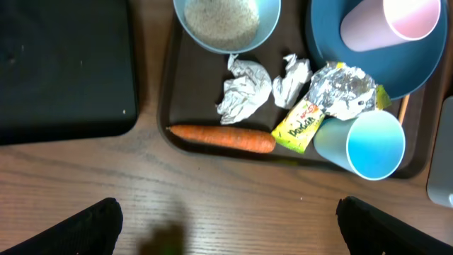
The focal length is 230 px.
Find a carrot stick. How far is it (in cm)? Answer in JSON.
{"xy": [223, 138], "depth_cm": 27.9}
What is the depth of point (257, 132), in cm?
28.8
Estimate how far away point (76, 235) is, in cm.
7.1
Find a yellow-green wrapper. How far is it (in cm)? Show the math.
Pixel: (304, 124)
Opposite edges: (284, 146), (315, 104)
Size in the image = sqrt((315 - 284)**2 + (146 - 104)**2) = 52 px
Real size ~ 6.7 cm
Depth = focal length * real size / size in the image = 230 * 6.7 / 52 = 29.6 cm
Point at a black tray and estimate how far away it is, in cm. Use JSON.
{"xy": [64, 67], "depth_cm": 26.0}
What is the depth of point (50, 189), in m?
0.27
